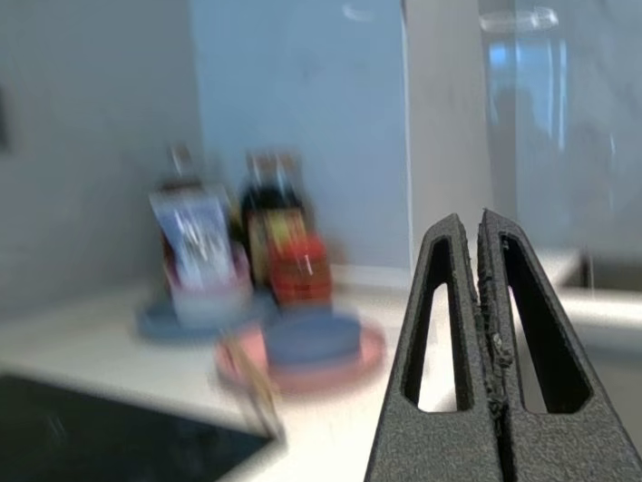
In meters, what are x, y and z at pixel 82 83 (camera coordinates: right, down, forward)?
(-0.343, -0.229, 0.917)

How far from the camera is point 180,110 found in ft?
3.520

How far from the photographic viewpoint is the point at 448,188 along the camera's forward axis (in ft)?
3.442

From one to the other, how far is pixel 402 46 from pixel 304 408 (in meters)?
0.557

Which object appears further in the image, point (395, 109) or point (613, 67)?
point (613, 67)

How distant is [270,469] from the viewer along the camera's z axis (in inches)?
19.09

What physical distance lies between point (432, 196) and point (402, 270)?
14.5cm

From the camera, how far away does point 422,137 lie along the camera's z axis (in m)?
0.945

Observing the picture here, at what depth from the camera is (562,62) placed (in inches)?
53.25

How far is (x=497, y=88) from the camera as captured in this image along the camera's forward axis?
1280 mm

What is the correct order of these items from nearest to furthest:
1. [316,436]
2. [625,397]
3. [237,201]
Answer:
[316,436] → [625,397] → [237,201]

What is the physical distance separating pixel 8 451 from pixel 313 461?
0.918 feet

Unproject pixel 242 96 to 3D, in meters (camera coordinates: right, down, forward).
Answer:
(-0.133, -0.251, 1.056)

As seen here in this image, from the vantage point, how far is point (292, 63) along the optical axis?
38.81 inches

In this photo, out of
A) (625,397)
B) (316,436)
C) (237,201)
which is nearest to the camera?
(316,436)

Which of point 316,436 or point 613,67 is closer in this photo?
point 316,436

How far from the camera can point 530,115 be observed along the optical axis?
1424 millimetres

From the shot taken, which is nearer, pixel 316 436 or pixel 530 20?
pixel 316 436

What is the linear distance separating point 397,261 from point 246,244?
25.6 cm

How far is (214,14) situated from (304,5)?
184 millimetres

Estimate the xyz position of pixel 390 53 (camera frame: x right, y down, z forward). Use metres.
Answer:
(0.106, -0.284, 0.886)

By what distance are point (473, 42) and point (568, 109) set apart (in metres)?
0.390

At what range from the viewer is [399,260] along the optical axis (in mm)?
955
